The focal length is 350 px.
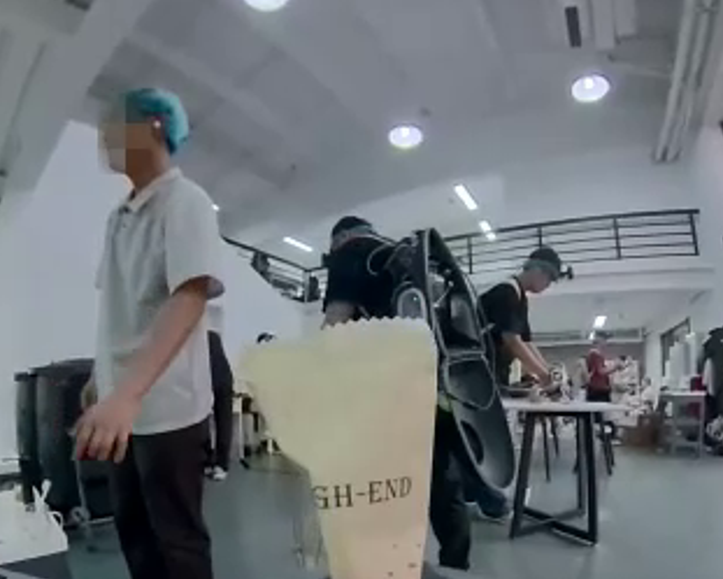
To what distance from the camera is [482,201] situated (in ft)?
21.97

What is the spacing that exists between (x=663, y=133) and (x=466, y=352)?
5.89m

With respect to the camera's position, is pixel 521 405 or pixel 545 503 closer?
pixel 521 405

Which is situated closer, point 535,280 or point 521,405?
point 521,405

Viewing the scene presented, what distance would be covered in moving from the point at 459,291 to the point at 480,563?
124.0 cm

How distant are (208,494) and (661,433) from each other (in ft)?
16.47

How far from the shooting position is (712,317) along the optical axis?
3.76 m

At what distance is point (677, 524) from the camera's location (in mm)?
1265

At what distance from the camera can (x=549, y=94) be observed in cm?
495.6

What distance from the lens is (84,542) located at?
4.427 feet

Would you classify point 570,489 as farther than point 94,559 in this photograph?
Yes

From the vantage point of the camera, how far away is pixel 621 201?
503.9 centimetres

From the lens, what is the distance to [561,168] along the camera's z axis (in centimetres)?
578.3

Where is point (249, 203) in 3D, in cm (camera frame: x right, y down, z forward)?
(-268.8, -215.3, 874.2)

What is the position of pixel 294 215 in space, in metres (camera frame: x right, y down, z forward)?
(-1.660, -1.871, 9.009)

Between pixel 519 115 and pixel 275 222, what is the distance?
6.14 meters

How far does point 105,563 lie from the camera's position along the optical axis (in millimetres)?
1168
